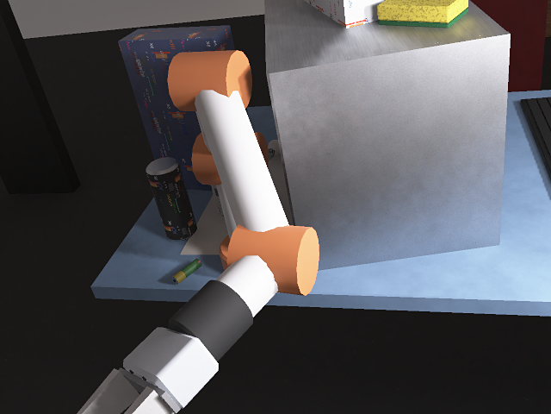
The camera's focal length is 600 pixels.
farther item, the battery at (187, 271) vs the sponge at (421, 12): The battery.
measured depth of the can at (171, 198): 94 cm.
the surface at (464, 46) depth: 69 cm.
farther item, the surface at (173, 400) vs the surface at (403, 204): The surface at (403, 204).
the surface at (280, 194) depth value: 106 cm.
